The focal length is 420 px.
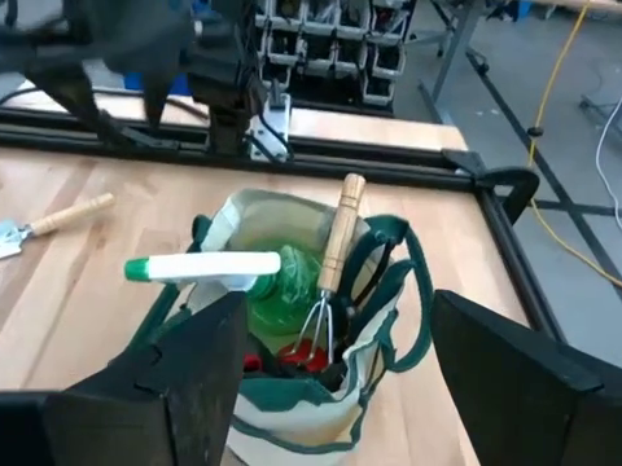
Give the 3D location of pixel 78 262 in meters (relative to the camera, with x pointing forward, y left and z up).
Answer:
(0.443, 0.253, -0.032)

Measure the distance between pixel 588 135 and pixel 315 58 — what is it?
72.69 inches

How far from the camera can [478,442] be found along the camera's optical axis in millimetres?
84

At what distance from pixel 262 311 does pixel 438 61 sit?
3185 millimetres

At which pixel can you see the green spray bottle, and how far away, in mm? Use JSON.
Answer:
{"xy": [219, 269], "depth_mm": 251}

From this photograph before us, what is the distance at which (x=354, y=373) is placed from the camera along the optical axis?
25.1 centimetres

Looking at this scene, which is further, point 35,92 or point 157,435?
point 35,92

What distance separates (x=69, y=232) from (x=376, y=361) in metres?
0.39

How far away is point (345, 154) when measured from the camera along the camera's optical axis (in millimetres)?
632

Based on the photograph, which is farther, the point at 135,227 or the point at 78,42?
the point at 135,227

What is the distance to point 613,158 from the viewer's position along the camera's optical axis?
8.250 ft

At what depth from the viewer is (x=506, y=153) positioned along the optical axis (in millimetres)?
2391

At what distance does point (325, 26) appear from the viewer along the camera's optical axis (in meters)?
1.96

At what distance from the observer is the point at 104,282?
42.9 cm

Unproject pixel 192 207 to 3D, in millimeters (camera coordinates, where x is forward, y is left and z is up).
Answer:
(524, 150, 32)

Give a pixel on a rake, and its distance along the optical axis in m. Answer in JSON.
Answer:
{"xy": [331, 280], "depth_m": 0.321}

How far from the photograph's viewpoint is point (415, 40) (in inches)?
122.41

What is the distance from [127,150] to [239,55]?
21.1 centimetres

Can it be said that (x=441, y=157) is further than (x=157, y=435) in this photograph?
Yes
